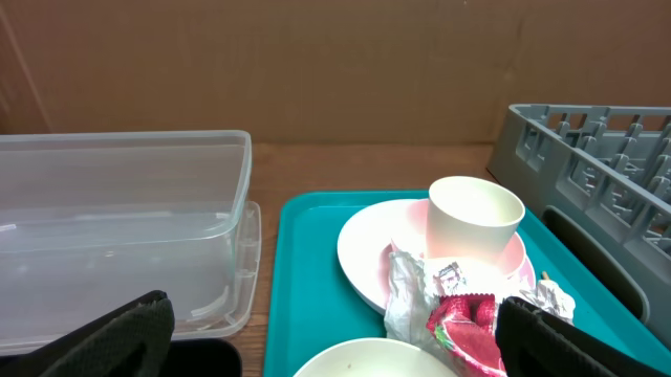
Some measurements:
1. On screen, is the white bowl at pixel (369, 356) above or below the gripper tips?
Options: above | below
below
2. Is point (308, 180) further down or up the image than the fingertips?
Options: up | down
up
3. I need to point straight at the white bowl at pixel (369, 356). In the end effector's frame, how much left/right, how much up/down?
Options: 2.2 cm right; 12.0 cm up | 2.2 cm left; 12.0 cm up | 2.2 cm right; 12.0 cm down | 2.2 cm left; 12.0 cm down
2.2 cm right; 12.0 cm down
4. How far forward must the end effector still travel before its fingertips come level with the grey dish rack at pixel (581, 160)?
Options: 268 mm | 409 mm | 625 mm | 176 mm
268 mm
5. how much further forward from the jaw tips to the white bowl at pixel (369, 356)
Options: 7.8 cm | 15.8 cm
7.8 cm
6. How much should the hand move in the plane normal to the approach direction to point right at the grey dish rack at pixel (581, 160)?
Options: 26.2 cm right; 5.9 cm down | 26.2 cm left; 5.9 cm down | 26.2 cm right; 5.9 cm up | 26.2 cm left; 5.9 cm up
26.2 cm right; 5.9 cm down
